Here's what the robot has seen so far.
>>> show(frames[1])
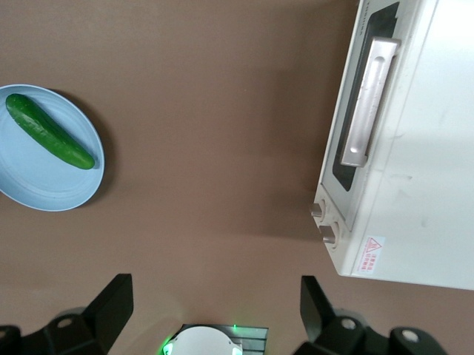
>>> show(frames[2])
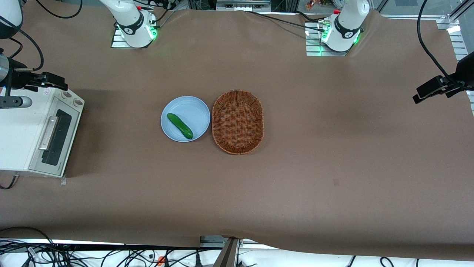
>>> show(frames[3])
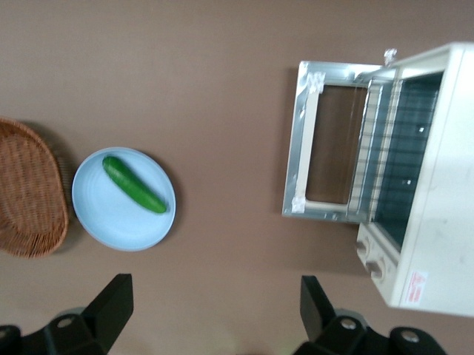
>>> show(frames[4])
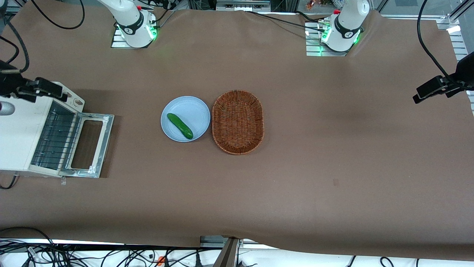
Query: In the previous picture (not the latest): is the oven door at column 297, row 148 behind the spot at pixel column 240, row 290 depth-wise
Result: no
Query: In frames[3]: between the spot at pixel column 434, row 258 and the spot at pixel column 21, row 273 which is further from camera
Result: spot at pixel column 21, row 273
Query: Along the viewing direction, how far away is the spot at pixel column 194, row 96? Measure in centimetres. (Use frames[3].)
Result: 56.0
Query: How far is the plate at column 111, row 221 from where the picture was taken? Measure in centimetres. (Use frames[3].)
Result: 63.4
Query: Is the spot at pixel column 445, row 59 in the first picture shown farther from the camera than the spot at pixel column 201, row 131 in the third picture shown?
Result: no
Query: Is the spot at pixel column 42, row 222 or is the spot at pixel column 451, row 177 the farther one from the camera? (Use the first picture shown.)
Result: spot at pixel column 42, row 222
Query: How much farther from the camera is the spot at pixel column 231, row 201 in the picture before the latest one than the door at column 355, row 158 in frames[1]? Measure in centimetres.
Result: 28.8
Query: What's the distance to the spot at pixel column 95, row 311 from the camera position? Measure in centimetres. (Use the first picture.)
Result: 10.4
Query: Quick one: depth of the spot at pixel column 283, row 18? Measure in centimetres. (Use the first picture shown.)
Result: 43.8
